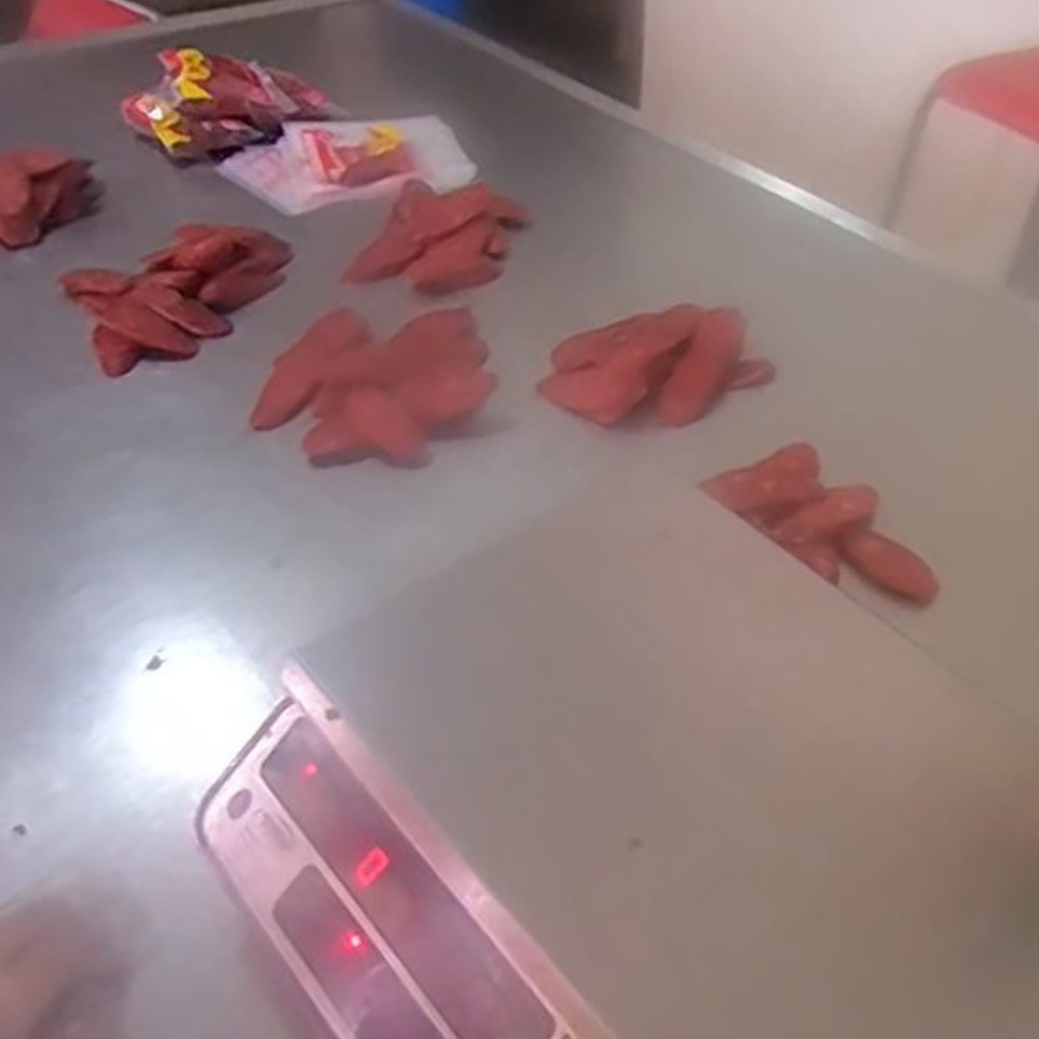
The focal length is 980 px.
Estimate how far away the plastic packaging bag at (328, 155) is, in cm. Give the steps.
Edge pixels: (219, 173), (455, 135)
True span ≈ 27.7 cm
Apparent span = √((455 − 219)² + (173 − 135)²) = 239 px
Distance from the camera = focal length × true span / apparent span = 980 × 27.7 / 239 = 113.6 cm
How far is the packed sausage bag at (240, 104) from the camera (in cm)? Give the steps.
Edge pixels: (122, 114), (332, 104)
True span ≈ 24.7 cm
Apparent span = √((332 − 122)² + (114 − 104)²) = 210 px
Distance from the camera = focal length × true span / apparent span = 980 × 24.7 / 210 = 115.3 cm
